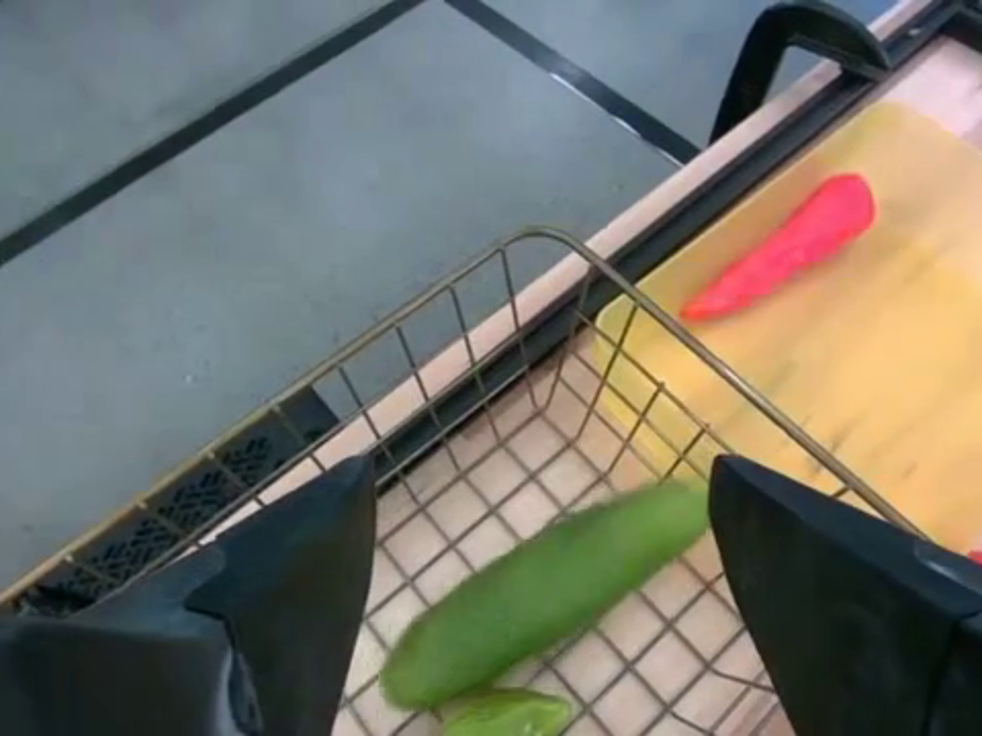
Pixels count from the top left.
Which way must the green cucumber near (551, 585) move to reach the pepper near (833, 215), left or right? Answer: right
To get to the green cucumber, does the pepper need to travel up or down in the frame? Answer: down
Will the fingertips stop short of the green cucumber if the gripper is pushed forward 11 cm? Answer: yes
